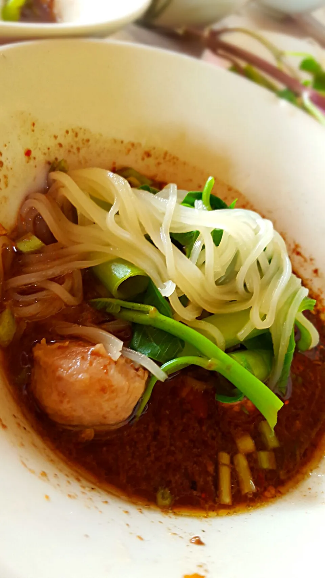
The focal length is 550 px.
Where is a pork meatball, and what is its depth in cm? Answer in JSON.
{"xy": [84, 383], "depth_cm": 14.2}
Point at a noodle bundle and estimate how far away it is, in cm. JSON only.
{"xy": [160, 258], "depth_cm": 16.0}
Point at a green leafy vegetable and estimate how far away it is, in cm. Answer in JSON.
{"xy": [204, 349], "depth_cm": 15.0}
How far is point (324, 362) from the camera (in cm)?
18.9
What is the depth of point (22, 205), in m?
0.158
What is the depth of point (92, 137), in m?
0.175
